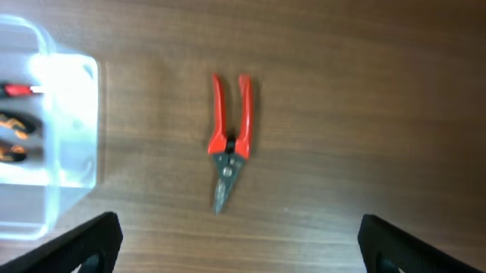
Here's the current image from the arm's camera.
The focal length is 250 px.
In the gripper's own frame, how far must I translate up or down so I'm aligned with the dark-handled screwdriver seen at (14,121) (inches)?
Down: 1.1 inches.
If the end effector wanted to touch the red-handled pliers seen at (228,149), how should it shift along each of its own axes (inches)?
Left: 0.6 inches, down: 2.6 inches, forward: 7.5 inches.
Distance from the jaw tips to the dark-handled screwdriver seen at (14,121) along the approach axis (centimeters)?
18.0 centimeters.
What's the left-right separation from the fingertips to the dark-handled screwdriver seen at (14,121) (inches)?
Left: 10.0 inches.
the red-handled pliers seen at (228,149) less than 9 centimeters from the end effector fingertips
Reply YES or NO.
NO.
